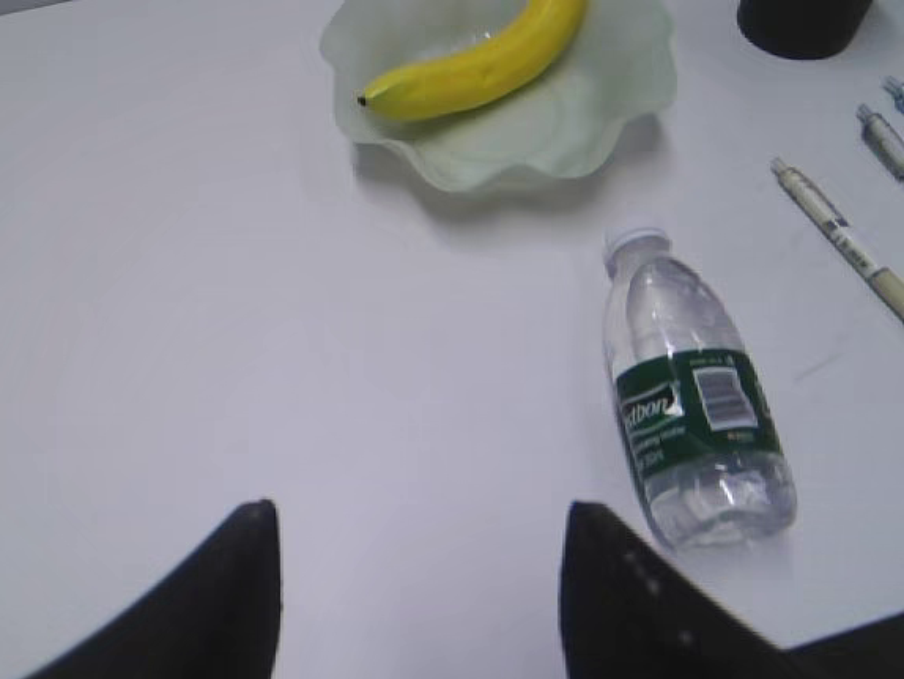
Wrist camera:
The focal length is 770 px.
(1) What displacement of the bottle seen at (709,468), in camera-frame left/right, up/down and forward/back, would make it coincide with the banana seen at (465,79)?
[a] right 8.9 centimetres / up 21.6 centimetres / forward 15.5 centimetres
[b] left 8.9 centimetres / up 21.6 centimetres / forward 15.5 centimetres
[c] left 8.9 centimetres / down 21.6 centimetres / forward 15.5 centimetres
[d] right 8.9 centimetres / down 21.6 centimetres / forward 15.5 centimetres
Solution: b
(2) i'm wondering: would 80 centimetres forward take the fingertips past the pen seen at (807,196)?
[a] No
[b] Yes
Solution: b
(3) Which is it in the photo: is the banana seen at (465,79) to the left or to the right of the pen seen at (807,196)?
[a] right
[b] left
Solution: b
(4) To be placed on the pen seen at (807,196), does the bottle seen at (709,468) have to go down or up in the frame?
[a] up
[b] down
Solution: a
